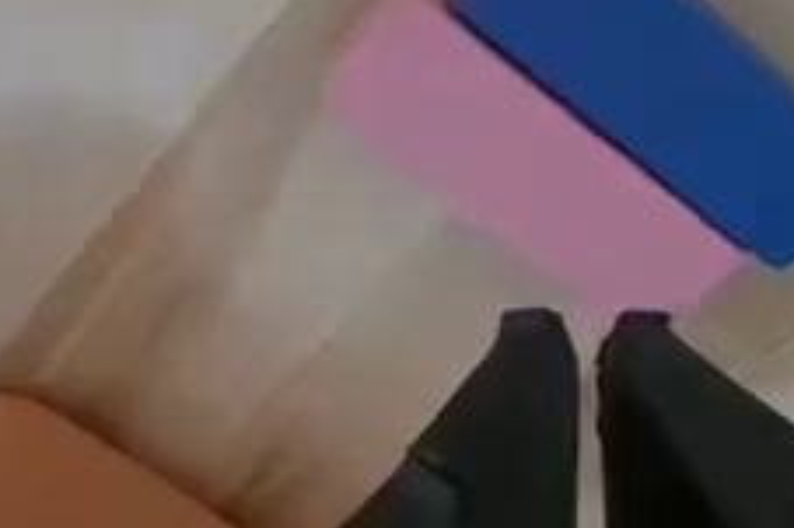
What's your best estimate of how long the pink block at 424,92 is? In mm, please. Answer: 75 mm
